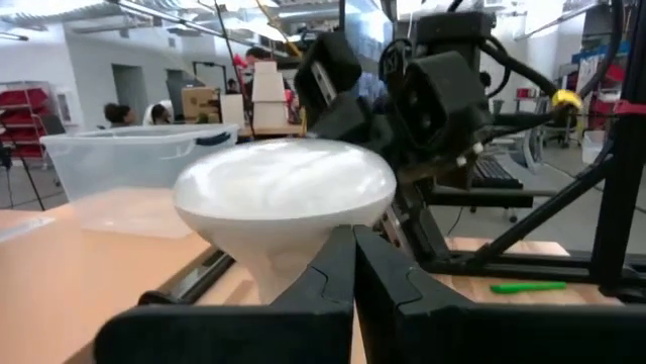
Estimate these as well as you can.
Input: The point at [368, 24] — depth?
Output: About 103.1cm from the camera.
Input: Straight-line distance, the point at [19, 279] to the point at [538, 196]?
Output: approx 121.9cm
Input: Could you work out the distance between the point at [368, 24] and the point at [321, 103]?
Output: approx 86.4cm
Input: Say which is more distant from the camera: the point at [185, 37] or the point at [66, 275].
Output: The point at [185, 37].
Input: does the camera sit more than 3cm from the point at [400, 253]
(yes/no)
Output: yes
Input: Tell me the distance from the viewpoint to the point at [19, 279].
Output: The point at [19, 279] sits about 60.0cm away.
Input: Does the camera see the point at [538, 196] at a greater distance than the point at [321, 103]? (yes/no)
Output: yes
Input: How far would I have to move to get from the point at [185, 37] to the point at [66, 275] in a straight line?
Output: ~531.3cm
